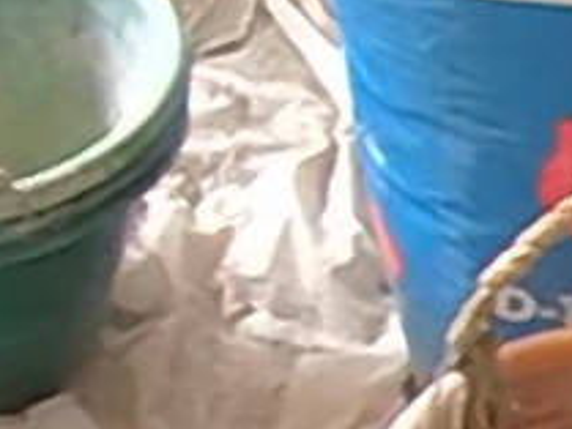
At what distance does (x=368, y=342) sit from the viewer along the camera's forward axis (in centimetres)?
102.3

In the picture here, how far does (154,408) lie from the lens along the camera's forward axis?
3.193ft

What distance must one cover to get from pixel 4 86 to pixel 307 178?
0.21 metres

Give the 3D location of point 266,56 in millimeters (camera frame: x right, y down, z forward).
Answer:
(-14, -115, 1259)

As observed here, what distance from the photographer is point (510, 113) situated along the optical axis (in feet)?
2.71

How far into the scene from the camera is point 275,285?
3.459 feet

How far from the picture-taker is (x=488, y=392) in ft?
2.37

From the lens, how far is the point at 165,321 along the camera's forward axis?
1.01 meters

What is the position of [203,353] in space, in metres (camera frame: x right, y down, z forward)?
(-0.048, 0.081, 1.007)

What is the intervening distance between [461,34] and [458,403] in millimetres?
182

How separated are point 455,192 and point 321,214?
0.23 meters

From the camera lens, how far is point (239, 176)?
113.7cm

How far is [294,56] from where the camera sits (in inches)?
49.59

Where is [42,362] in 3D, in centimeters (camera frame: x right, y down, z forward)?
(-13.2, 8.0, 93.1)

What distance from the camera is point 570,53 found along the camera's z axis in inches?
31.59
